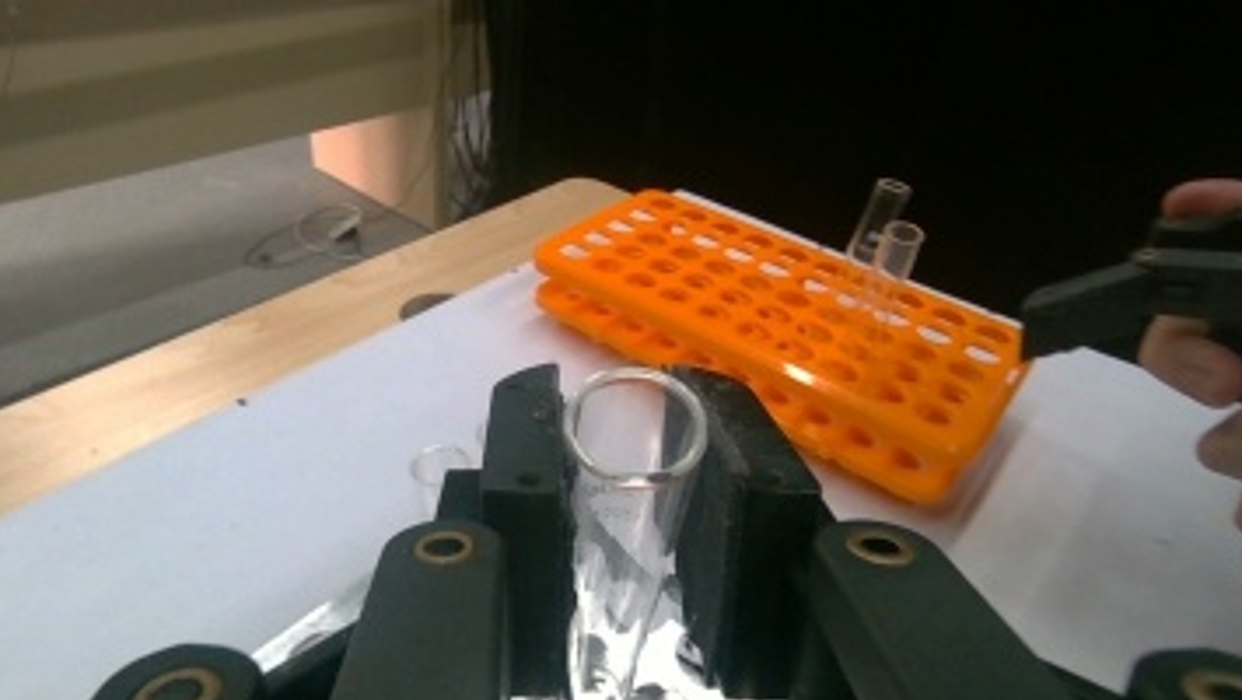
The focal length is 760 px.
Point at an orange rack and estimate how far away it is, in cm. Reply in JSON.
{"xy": [879, 376], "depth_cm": 34.7}
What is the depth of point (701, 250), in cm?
43.1
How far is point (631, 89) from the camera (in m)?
1.330
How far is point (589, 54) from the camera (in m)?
1.353
